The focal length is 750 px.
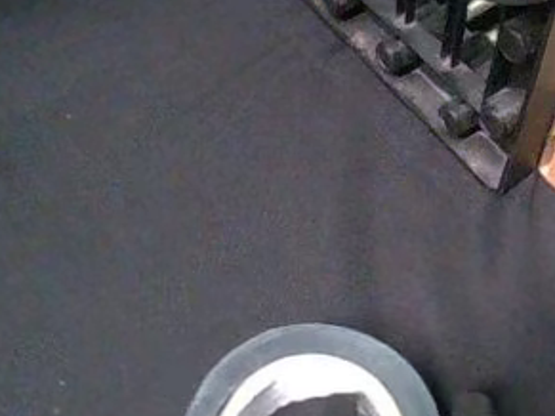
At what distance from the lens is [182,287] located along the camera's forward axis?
0.216 m

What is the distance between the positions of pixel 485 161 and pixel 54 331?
0.131 metres

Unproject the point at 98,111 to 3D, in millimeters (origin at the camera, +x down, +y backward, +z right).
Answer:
(-32, -254, -57)

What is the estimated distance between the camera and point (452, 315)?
0.661ft

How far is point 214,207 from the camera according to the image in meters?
0.229

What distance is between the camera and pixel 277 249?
0.219 meters

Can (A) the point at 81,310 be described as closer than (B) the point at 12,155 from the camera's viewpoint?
Yes

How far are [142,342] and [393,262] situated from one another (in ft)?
0.236

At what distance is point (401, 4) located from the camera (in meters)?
0.226

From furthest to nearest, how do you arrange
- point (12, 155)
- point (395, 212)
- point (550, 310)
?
point (12, 155) → point (395, 212) → point (550, 310)

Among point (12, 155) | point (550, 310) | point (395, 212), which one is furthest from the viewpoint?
point (12, 155)

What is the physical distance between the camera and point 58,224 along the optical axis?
0.232 meters

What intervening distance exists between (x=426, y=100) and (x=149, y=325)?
107mm

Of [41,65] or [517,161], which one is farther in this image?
[41,65]

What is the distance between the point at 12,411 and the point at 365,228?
10.5 centimetres

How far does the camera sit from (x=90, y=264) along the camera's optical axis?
0.224m

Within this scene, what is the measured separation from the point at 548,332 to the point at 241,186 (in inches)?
3.92

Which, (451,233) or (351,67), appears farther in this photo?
(351,67)

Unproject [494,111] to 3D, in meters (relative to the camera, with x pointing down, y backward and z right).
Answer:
(-0.026, -0.198, 0.059)

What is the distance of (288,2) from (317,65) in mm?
33

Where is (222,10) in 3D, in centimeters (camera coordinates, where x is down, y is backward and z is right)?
(-7.1, -27.3, -1.9)

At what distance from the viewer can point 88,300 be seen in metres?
0.218

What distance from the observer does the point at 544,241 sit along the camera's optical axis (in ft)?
0.688
